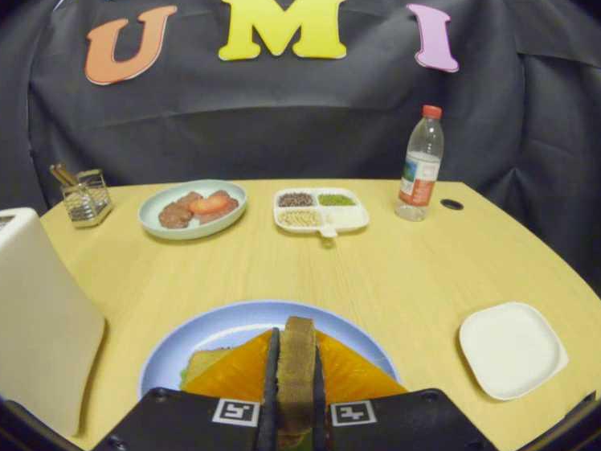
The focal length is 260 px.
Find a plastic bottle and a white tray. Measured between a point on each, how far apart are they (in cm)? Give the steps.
Plastic bottle: at (423, 156), depth ≈ 38.6 cm
White tray: at (331, 212), depth ≈ 44.5 cm
Difference in the image plane ≈ 18.6 cm
Depth difference = 44.5 - 38.6 = 5.9 cm
Distance = √(difference in the image plane² + depth difference²) = √(18.6² + 5.9²) = 19.5 cm
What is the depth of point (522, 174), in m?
0.70
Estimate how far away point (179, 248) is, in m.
0.36
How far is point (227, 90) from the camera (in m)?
0.60
